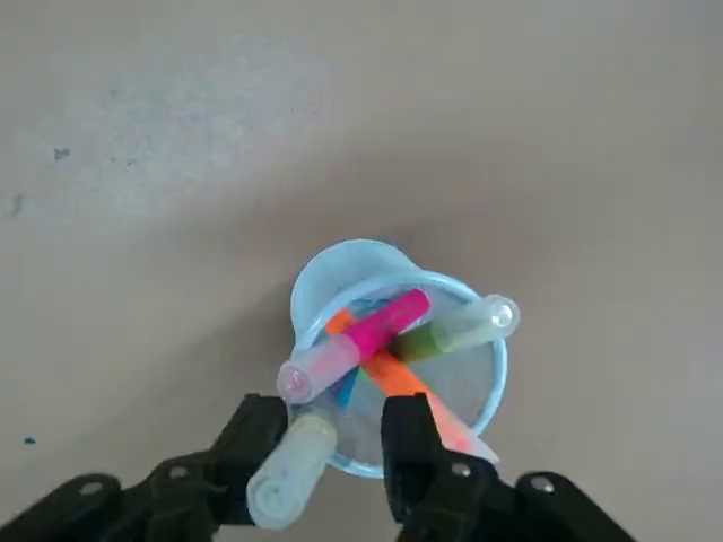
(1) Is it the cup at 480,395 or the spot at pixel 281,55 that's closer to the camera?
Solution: The cup at 480,395
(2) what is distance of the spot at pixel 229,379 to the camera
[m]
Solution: 0.258 m
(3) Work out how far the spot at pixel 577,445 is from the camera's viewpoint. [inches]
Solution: 12.7 in
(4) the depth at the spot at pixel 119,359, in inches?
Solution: 9.6 in
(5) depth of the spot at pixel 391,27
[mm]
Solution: 228 mm
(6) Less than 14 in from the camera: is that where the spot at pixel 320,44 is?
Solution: Yes
